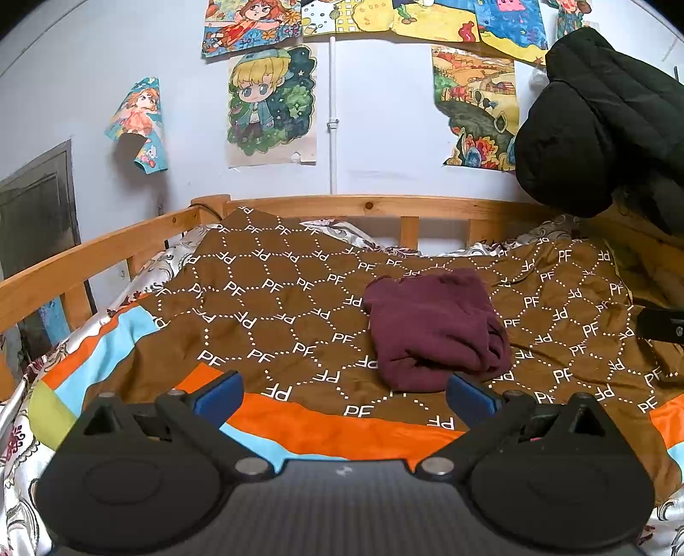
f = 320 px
Is there a pale wall in this image? Format: JSON Answer: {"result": true}
how far between pixel 203,211 and pixel 130,331
(in cm) Format: JSON Answer: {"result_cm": 55.4}
Where in the image do you see a brown quilt, and how far from the camera (in cm)? Format: JSON Answer: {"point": [273, 299], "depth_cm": 53.4}
Where in the image do you see the wooden bed rail, and how far from the camera (in cm)? Format: JSON Answer: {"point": [384, 208], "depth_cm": 78.6}
